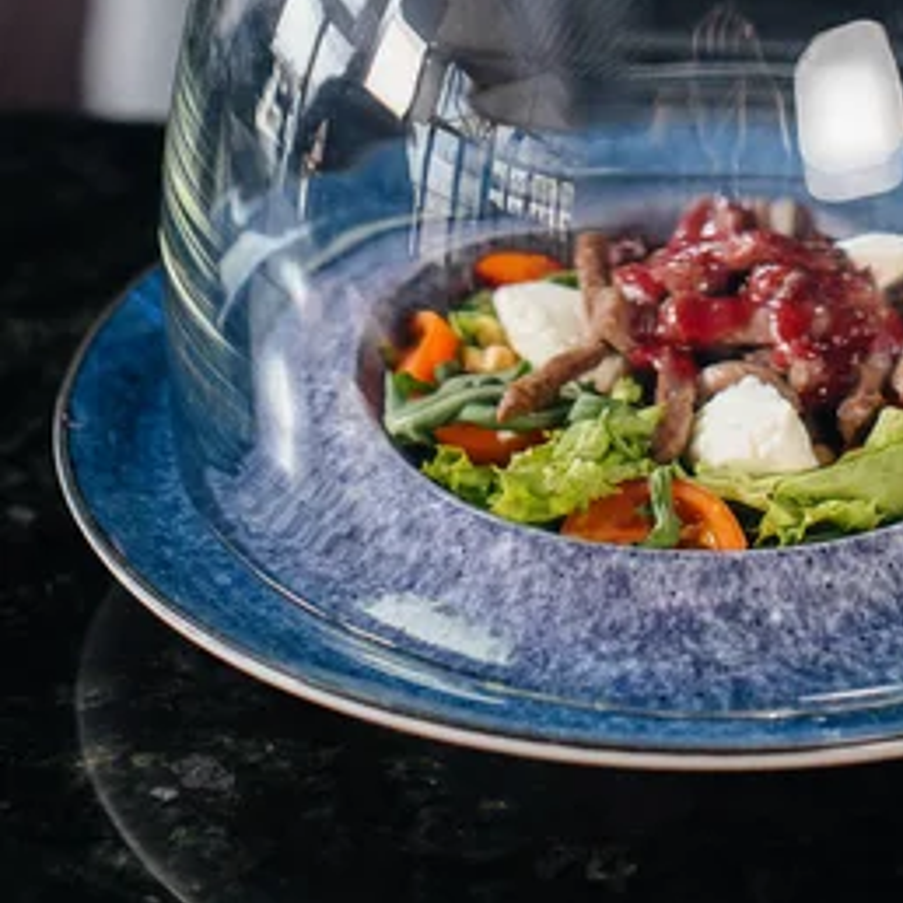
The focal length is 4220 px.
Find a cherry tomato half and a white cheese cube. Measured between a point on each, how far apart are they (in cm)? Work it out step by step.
Cherry tomato half: at (638, 519), depth ≈ 85.1 cm
White cheese cube: at (750, 432), depth ≈ 85.6 cm
Gap across the image ≈ 2.8 cm
Depth gap = 85.6 − 85.1 = 0.5 cm
Total distance = √(gap across the image² + depth gap²) = √(2.8² + 0.5²) = 2.8 cm
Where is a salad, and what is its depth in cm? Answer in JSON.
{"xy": [715, 379], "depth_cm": 86.7}
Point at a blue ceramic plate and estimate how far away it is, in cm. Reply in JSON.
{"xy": [540, 726], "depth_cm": 80.3}
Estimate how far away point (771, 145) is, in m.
0.89
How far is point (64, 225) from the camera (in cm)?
108.9
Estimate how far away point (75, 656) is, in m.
0.89
